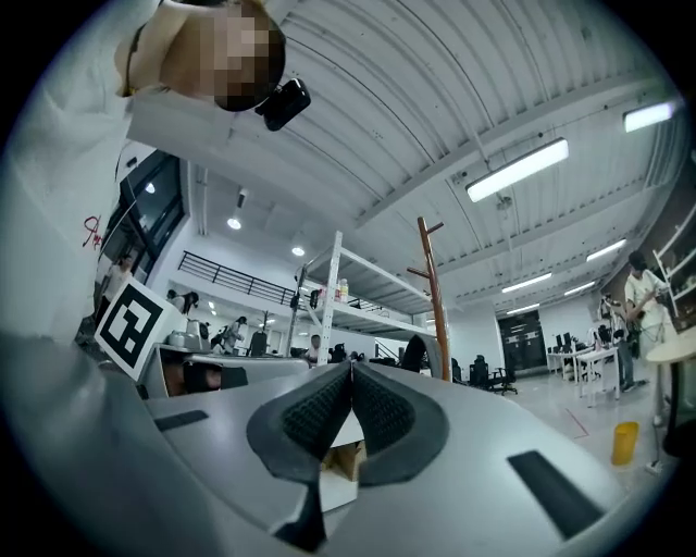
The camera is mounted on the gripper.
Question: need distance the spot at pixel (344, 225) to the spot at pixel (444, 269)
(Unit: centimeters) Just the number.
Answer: 216.1

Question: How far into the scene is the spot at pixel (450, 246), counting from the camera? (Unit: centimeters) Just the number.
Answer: 252.6

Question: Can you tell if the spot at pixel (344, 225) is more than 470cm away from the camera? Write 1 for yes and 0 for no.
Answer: 0

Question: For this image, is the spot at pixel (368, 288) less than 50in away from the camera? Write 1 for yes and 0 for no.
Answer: 0

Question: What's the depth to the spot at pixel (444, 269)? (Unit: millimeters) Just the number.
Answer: 2989

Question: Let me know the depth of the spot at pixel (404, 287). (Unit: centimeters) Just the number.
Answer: 162.1

